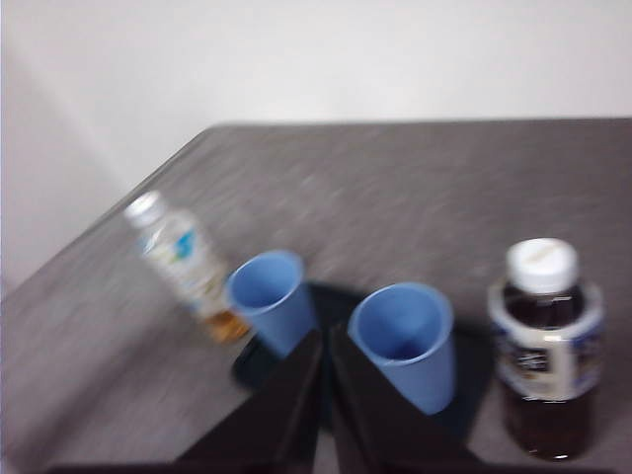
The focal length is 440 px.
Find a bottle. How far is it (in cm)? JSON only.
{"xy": [545, 311], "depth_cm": 25.7}
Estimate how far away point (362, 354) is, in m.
0.104
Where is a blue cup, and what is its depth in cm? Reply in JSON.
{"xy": [400, 326], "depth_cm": 40.7}
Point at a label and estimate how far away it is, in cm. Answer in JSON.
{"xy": [554, 364], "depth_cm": 26.8}
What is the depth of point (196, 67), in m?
0.916
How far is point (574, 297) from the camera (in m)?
0.257
